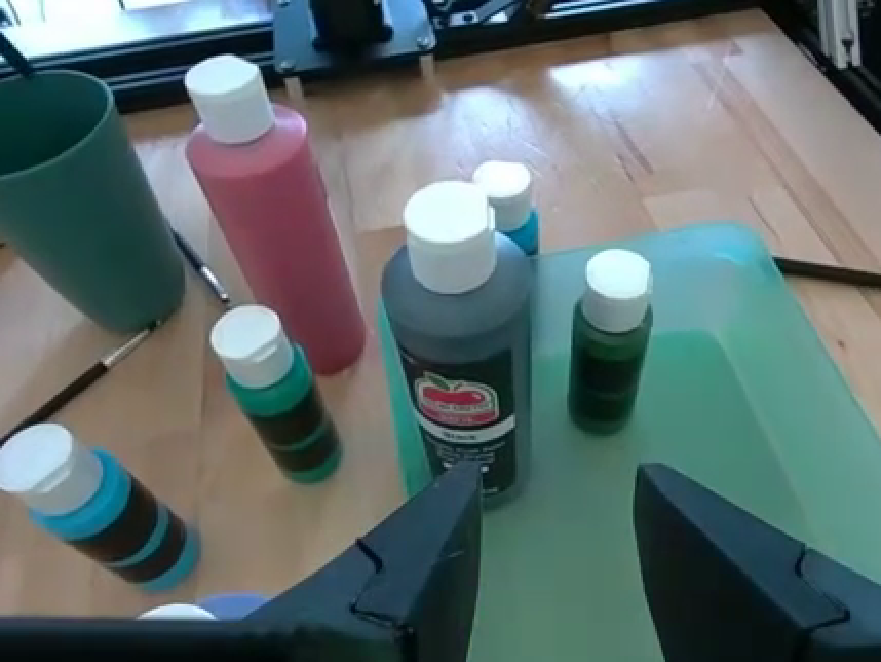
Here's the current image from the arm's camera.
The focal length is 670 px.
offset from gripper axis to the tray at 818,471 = Right by 14 cm / down by 10 cm
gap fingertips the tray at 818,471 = 26 cm
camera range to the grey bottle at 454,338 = 21 cm
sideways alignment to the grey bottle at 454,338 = Left by 2 cm
